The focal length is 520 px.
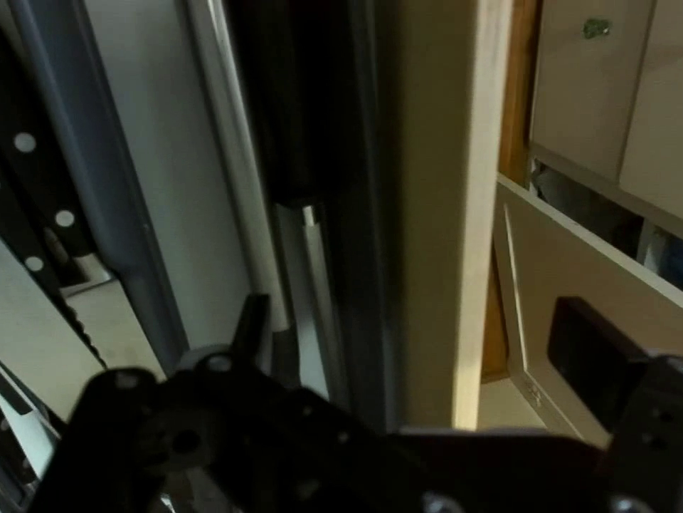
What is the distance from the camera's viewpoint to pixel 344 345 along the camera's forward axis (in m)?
0.293

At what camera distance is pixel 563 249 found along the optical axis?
0.852 metres

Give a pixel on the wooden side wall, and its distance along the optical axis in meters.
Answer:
[435,214], 0.208 meters

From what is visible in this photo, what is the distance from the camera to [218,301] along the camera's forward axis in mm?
288

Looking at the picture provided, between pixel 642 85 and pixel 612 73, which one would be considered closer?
pixel 642 85

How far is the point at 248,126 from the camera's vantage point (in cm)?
21.7

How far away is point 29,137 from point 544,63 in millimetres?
955

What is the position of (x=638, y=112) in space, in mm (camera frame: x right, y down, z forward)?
(417, -202, 764)

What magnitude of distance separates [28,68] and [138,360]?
0.486ft

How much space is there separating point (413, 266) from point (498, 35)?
107mm

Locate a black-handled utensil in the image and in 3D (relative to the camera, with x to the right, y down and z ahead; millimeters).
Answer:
(299,107), at (-18, -62, 217)

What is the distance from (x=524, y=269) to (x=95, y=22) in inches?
36.06

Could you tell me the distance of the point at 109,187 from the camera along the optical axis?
22.1 centimetres

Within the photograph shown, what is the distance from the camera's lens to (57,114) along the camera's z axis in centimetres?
19.6

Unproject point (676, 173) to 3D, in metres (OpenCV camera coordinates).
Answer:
(0.437, -0.108, 0.712)

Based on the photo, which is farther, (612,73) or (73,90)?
(612,73)

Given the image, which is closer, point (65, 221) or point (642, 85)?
point (65, 221)

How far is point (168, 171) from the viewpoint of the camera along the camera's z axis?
247 mm

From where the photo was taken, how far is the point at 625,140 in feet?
2.607
